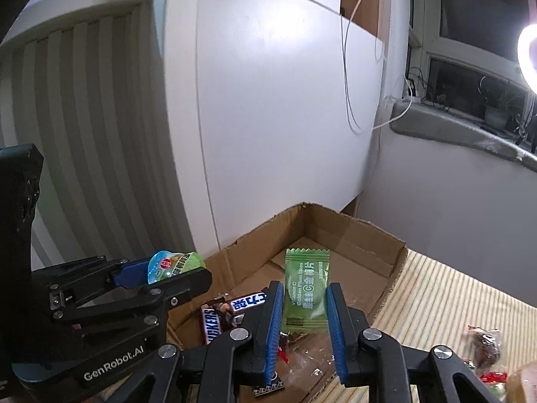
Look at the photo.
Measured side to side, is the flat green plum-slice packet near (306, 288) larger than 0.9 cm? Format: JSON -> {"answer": true}
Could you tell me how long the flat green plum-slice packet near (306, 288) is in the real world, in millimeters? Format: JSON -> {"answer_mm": 42}
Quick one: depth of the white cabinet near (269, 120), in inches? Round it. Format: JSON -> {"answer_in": 12}
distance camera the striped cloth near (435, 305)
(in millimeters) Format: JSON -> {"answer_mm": 265}
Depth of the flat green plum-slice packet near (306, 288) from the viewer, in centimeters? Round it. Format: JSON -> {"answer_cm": 11}
